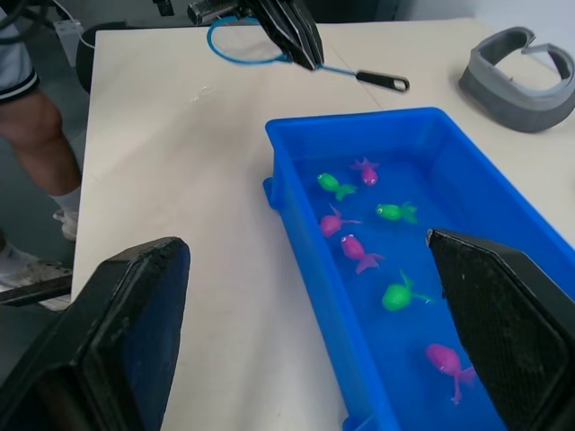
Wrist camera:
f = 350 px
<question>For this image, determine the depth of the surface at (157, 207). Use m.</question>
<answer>approx. 0.351 m</answer>
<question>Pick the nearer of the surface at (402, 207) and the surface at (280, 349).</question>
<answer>the surface at (280, 349)</answer>
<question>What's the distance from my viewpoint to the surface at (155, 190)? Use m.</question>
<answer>approx. 0.366 m</answer>
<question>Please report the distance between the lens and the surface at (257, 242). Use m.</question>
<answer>approx. 0.329 m</answer>
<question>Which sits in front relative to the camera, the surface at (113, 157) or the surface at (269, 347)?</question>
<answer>the surface at (269, 347)</answer>
